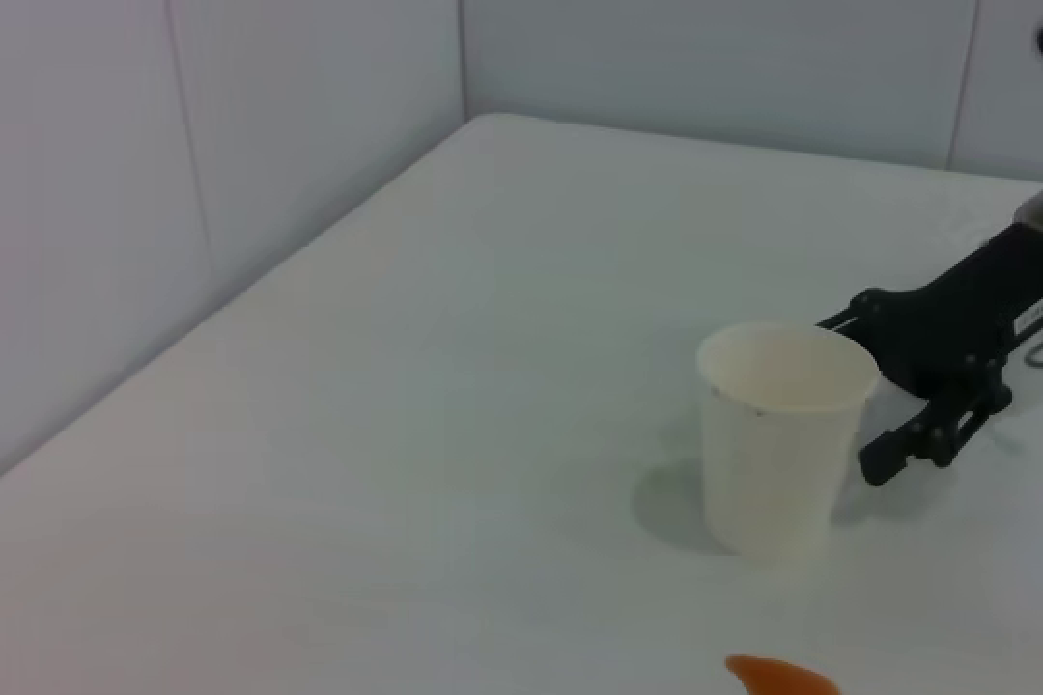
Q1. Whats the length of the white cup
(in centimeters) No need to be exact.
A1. approximately 10 cm

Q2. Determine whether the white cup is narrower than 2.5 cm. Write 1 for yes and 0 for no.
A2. 0

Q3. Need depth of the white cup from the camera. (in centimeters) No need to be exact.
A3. approximately 48 cm

